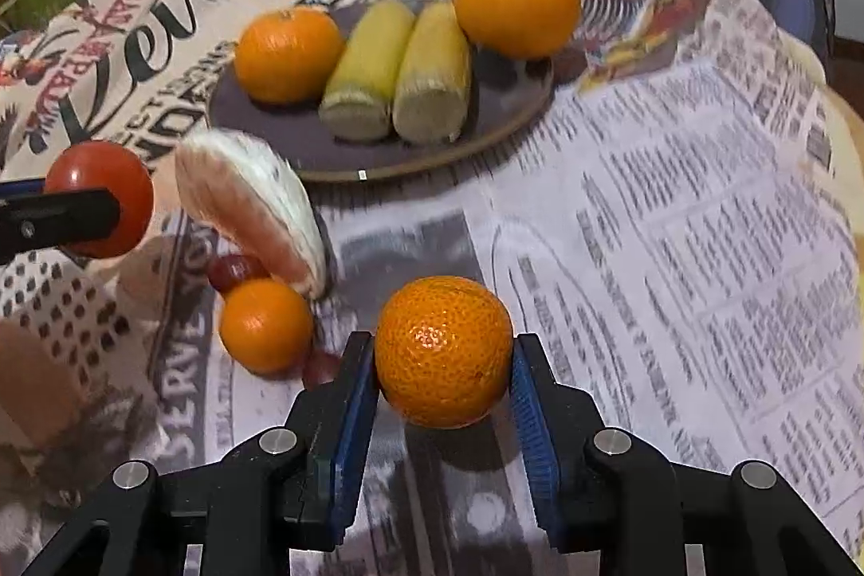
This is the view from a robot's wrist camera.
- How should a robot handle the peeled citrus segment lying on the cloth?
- Gently, without squeezing it
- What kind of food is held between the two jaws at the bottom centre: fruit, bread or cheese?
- Fruit
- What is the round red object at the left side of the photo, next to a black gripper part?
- Tomato
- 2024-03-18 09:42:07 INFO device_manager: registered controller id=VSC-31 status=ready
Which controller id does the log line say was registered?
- The registered controller id is VSC-31.
